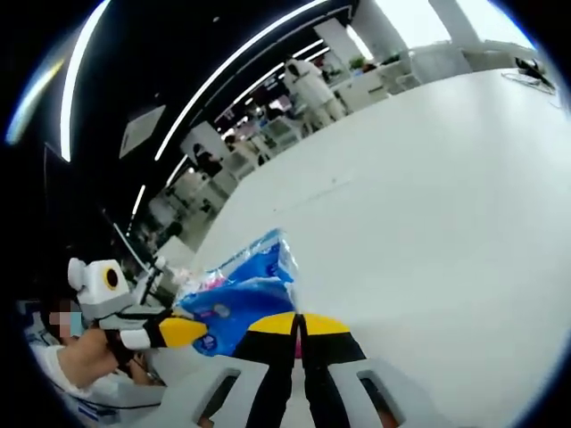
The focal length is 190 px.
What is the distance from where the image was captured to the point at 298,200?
52.2 cm

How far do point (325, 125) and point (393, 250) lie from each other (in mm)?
2686

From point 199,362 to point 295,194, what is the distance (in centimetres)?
52.4

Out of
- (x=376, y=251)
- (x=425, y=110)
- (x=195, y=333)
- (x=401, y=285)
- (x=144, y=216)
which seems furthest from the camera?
(x=144, y=216)

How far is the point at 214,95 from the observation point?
137.96 inches

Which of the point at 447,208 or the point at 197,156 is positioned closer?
the point at 447,208

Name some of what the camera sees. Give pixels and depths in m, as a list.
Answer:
- blue packet (234, 301): 0.152 m

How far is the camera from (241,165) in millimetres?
2798

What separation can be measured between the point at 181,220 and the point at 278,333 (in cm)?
530.6

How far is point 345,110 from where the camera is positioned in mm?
2537

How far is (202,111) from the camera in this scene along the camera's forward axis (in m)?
3.597

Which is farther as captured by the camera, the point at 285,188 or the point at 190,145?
the point at 190,145

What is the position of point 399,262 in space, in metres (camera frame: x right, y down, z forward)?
(0.141, 0.055, 0.223)

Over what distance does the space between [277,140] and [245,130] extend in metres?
0.944

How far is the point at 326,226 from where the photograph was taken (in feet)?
1.216

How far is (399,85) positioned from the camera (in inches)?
77.98

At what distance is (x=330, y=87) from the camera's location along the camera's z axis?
2346mm

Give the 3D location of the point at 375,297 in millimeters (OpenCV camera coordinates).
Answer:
(104, 97, 213)
